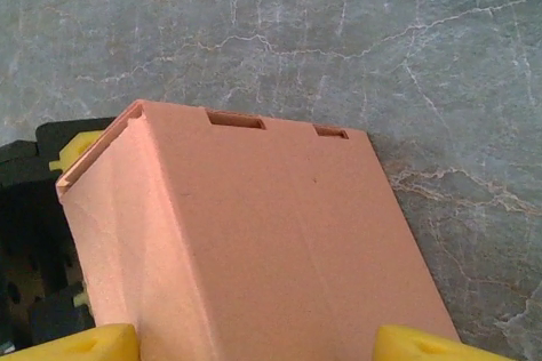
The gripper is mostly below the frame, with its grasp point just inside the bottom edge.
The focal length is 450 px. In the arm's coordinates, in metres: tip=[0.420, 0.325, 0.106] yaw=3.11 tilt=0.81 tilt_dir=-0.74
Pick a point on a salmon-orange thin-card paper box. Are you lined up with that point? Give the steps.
Salmon-orange thin-card paper box: pixel (249, 240)
Going straight down, the gripper lands at: (257, 344)
Gap right in the picture ≈ -0.004 m
Gap up in the picture ≈ 0.021 m
Picture right, in the arm's axes = (cos(yaw), sin(yaw)) = (cos(3.11), sin(3.11)) = (-1.000, 0.032)
Picture up, in the arm's axes = (-sin(yaw), cos(yaw)) = (-0.032, -1.000)
Move = gap right × picture right + gap up × picture up = -0.004 × (-1.000, 0.032) + 0.021 × (-0.032, -1.000) = (0.003, -0.021) m
Target = tip + move = (0.420, 0.325) + (0.003, -0.021) = (0.423, 0.304) m
Length of the move = √(0.003² + (-0.021)²) = 0.021 m
Lined up (within 0.02 m)? 0.021 ≥ 0.02, so no
